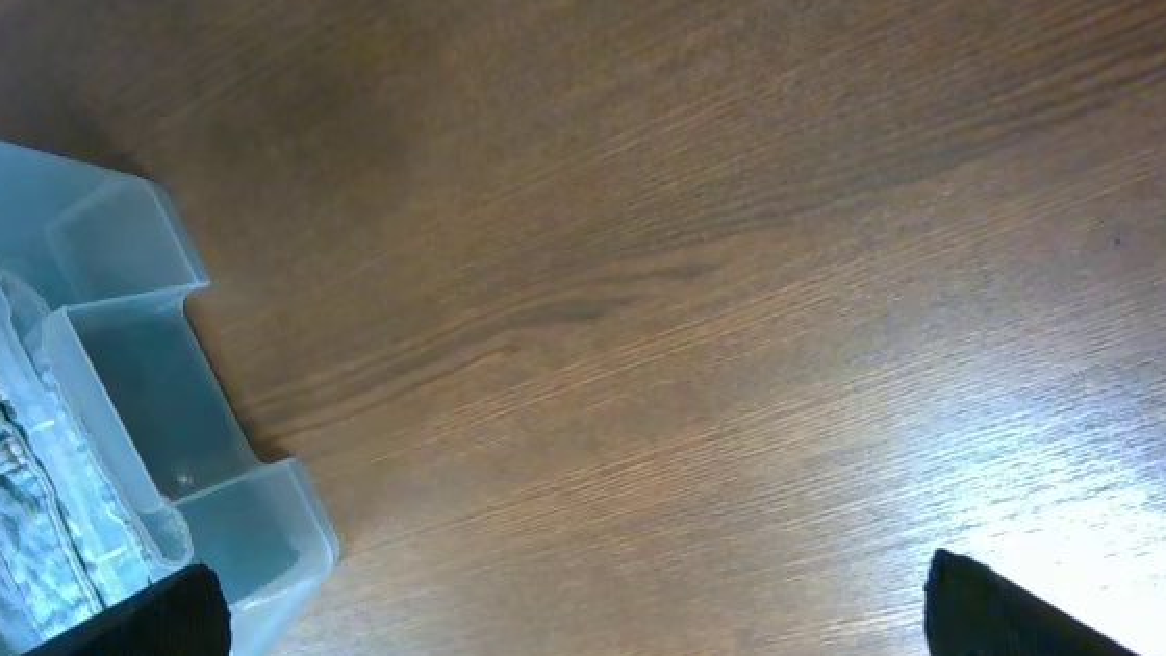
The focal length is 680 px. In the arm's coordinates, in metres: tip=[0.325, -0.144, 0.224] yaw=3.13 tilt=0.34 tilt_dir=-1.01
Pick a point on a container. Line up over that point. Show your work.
Container: pixel (9, 209)
Spot straight below the gripper: (642, 360)
Error right in the picture ≈ -0.290 m
Error up in the picture ≈ 0.069 m
Picture right, in the arm's axes = (cos(yaw), sin(yaw)) = (cos(3.13), sin(3.13)) = (-1.000, 0.012)
Picture up, in the arm's axes = (-sin(yaw), cos(yaw)) = (-0.012, -1.000)
Move = error right × picture right + error up × picture up = -0.290 × (-1.000, 0.012) + 0.069 × (-0.012, -1.000) = (0.289, -0.072) m
Target = tip + move = (0.325, -0.144) + (0.289, -0.072) = (0.614, -0.216) m
Distance to move = √(0.289² + (-0.072)²) = 0.298 m
Lined up before the move (within 0.02 m)? 0.298 ≥ 0.02, so no
